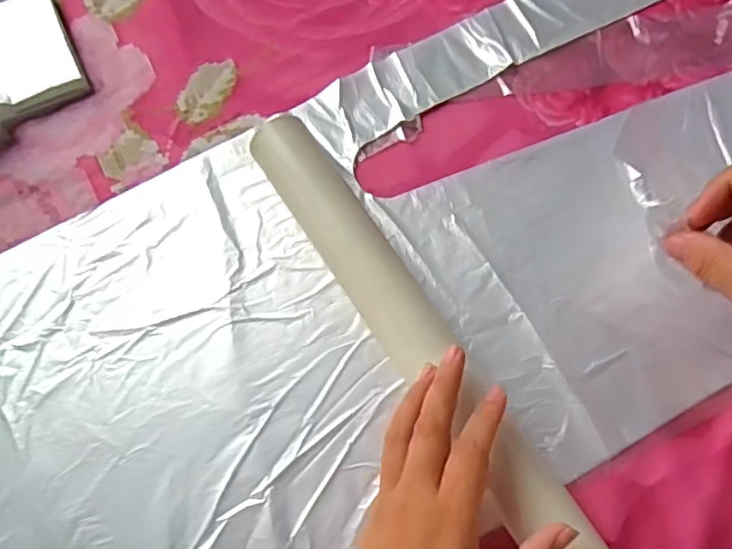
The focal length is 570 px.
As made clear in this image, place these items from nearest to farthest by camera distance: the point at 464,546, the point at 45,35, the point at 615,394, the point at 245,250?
the point at 464,546
the point at 615,394
the point at 245,250
the point at 45,35

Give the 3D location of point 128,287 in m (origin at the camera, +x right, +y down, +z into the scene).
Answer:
(-0.149, 0.011, 0.384)

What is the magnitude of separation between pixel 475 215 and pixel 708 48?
20.4 cm

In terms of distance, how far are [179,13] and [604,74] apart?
11.91 inches

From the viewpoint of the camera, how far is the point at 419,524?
24.5 cm

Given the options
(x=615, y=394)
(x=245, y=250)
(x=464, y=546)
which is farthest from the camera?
(x=245, y=250)

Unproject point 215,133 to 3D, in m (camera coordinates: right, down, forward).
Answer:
(-0.099, -0.092, 0.415)

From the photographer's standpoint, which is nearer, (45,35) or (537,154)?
(537,154)

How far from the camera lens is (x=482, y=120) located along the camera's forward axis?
0.402 m

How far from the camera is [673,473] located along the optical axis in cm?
30.5

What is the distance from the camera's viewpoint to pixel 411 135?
0.401 meters

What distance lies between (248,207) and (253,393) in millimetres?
122

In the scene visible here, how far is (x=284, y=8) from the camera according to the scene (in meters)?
0.445

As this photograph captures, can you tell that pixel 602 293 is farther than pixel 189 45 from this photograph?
No

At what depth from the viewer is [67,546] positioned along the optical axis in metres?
0.327

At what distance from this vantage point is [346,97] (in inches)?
16.18

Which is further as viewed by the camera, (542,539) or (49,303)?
(49,303)

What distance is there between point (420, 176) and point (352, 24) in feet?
0.420

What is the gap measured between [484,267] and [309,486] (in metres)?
0.173

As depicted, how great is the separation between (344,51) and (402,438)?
28.2 centimetres

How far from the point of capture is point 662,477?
30.5 centimetres

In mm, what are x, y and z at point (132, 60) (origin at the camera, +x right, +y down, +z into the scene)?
(-159, -144, 438)

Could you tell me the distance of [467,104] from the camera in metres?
0.405
